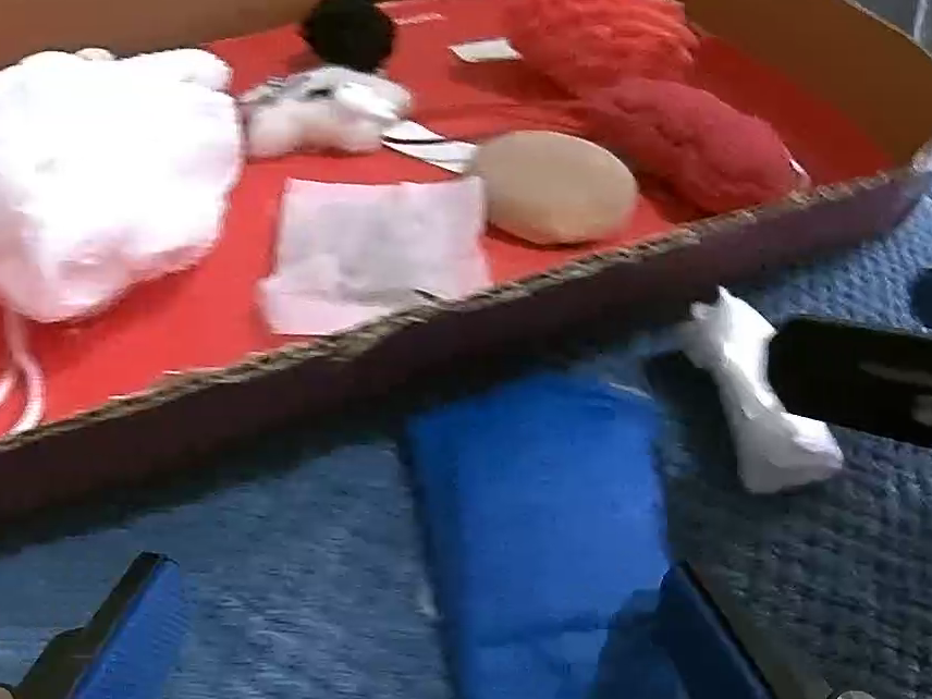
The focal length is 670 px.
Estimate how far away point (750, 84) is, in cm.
23.7
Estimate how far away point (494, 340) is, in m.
0.140
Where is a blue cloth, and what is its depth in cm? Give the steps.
Position in the image: (541, 506)
Opposite edges: (434, 577), (665, 535)
Apparent size = √((665 − 434)² + (577 − 535)²) = 235 px
Physical size ≈ 4.7 cm
Distance = focal length × physical size ÷ apparent size = 670 × 4.7 ÷ 235 = 13.4 cm
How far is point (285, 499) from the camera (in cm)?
14.2
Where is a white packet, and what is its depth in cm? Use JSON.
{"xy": [783, 452], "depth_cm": 12.8}
